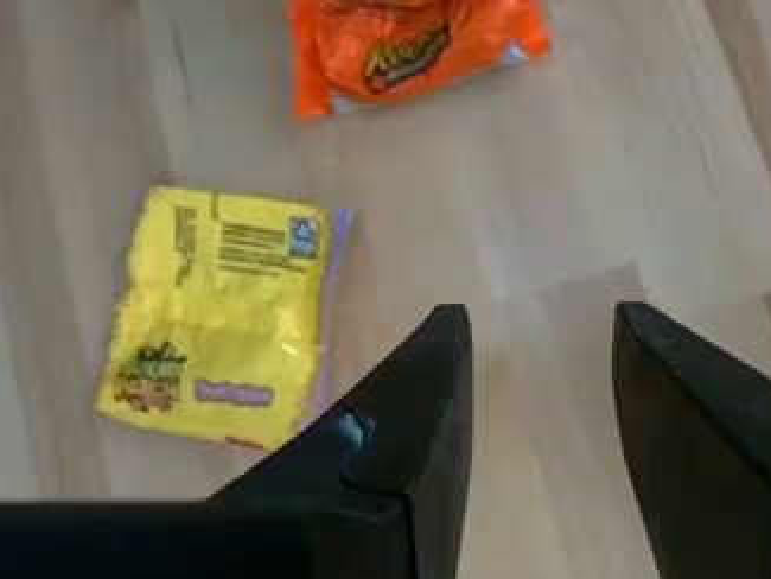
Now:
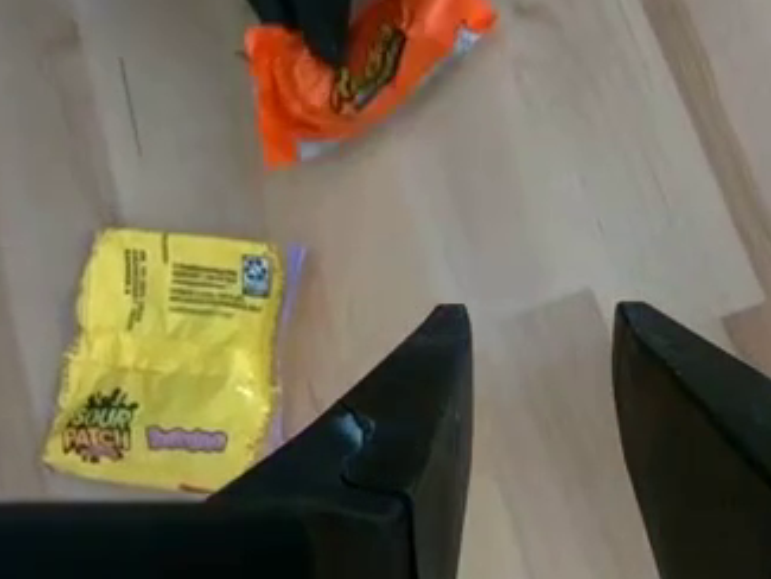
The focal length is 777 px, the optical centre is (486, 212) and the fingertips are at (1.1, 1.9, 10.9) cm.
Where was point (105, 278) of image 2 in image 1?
[156, 235]
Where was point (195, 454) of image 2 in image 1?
[241, 408]
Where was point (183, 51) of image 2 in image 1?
[235, 15]
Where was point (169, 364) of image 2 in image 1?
[217, 320]
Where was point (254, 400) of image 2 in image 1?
[299, 358]
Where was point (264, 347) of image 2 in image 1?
[309, 307]
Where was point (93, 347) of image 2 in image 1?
[143, 301]
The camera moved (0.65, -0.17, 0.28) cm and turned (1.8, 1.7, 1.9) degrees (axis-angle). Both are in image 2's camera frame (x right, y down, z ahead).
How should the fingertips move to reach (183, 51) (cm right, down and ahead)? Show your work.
Same point in image 1: (235, 15)
Lens distortion: small
Without the rotation = (235, 15) rotated by (-1.8, -1.7, -1.9) degrees = (205, 48)
Shift in x = 205 - 183 = 22 px
Pixels from centre = 205 - 486 = -281 px
Depth = (focal length * move right - pixels from centre * move ahead) / shift = (777 * 0.65 - (-281) * 0.28) / 22 = (505.05 - (-78.68)) / 22 = 583.73 / 22 = 26.5 cm
Right of the camera = (x - centre x) * depth / focal length = (183 - 486) * 26.5 / 777 = -10.3 cm
Down from the camera = (y - centre y) * depth / focal length = (51 - 212) * 26.5 / 777 = -5.5 cm
Offset = (right, down, depth) - fingertips = (-10.3, -5.5, 26.5) - (1.1, 1.9, 10.9) = (-11.4, -7.4, 15.6) cm
Is that point where the fingertips would close? no
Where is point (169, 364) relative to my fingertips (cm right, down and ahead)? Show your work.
Same point in image 1: (217, 320)
Lens distortion: small
Without the rotation = (217, 320) rotated by (-1.8, -1.7, -1.9) degrees = (194, 356)
Shift in x = 194 - 169 = 25 px
Pixels from centre = 194 - 486 = -292 px
Depth = (focal length * move right - pixels from centre * move ahead) / shift = (777 * 0.65 - (-292) * 0.28) / 25 = (505.05 - (-81.76)) / 25 = 586.81 / 25 = 23.5 cm
Right of the camera = (x - centre x) * depth / focal length = (169 - 486) * 23.5 / 777 = -9.6 cm
Down from the camera = (y - centre y) * depth / focal length = (364 - 212) * 23.5 / 777 = 4.6 cm
Offset = (right, down, depth) - fingertips = (-9.6, 4.6, 23.5) - (1.1, 1.9, 10.9) = (-10.7, 2.7, 12.6) cm
Is that point where the fingertips would close? no
